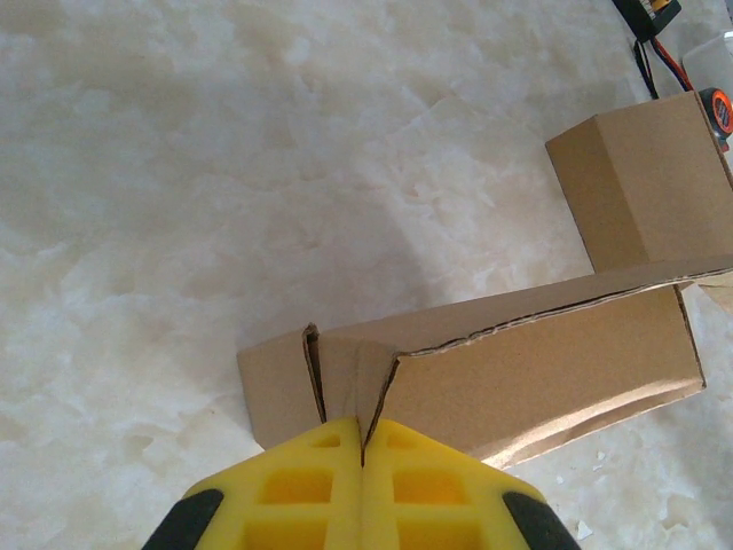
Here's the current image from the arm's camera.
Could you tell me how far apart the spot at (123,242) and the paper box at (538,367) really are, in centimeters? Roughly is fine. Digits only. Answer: 22
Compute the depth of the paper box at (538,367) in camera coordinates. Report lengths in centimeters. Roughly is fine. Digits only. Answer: 14
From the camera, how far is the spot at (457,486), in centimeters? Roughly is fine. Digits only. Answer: 7
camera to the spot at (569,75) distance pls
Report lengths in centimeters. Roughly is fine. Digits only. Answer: 42
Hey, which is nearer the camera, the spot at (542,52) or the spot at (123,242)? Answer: spot at (123,242)
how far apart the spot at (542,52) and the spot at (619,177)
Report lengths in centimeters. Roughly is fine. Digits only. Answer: 15
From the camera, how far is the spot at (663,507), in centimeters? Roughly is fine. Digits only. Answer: 37
